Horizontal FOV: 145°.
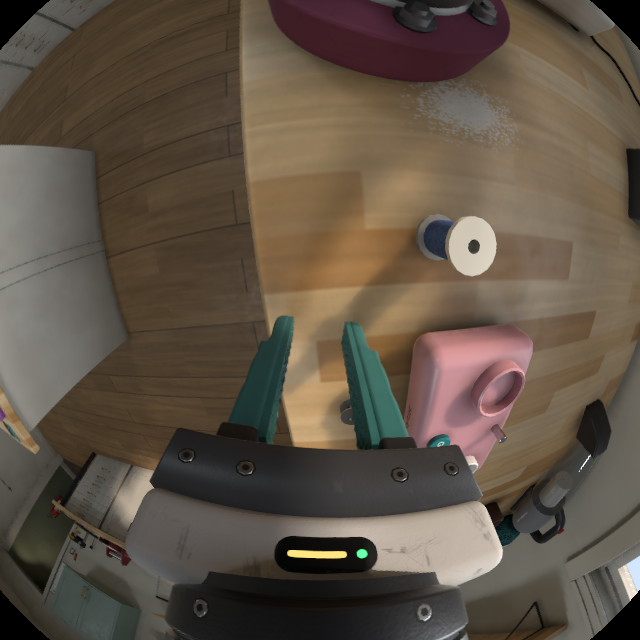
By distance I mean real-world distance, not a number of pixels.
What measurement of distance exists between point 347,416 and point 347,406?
0.036ft

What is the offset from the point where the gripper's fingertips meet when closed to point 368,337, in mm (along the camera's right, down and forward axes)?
(37, 6, 17)

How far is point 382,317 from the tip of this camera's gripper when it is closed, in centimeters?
4.8

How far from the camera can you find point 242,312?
3.677 ft

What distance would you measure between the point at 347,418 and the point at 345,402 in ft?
0.046

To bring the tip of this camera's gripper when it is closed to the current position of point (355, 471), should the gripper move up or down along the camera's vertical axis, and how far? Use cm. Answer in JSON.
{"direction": "down", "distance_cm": 2.9}

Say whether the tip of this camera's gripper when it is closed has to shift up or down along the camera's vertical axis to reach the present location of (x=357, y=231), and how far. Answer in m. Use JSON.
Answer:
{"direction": "up", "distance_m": 0.064}

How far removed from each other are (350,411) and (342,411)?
1.6 cm

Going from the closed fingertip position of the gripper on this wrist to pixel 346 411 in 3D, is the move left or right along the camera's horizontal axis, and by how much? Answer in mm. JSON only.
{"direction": "right", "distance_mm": 23}

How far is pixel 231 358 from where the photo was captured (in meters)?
1.220

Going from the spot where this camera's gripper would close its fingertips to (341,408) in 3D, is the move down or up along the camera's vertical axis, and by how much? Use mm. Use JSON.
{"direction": "down", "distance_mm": 71}

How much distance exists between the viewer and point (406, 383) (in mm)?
203

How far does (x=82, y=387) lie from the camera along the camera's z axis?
4.488ft

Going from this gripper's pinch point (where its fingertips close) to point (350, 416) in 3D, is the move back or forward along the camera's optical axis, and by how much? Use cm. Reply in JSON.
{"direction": "forward", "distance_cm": 3.5}

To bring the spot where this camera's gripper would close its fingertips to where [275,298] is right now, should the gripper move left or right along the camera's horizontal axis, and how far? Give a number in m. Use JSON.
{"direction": "left", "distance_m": 0.030}

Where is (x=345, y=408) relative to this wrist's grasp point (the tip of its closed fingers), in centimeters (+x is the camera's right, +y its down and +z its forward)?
(2.4, 7.1, 4.3)

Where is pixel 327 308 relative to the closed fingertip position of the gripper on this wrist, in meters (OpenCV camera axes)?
(0.006, -0.015, 0.007)

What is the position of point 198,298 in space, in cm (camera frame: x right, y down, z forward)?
(-57.2, -10.1, 109.1)

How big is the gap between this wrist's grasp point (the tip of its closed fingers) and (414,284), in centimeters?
7.5

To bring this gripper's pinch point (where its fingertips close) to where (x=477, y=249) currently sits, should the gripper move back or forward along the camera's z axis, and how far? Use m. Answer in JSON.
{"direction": "back", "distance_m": 0.055}
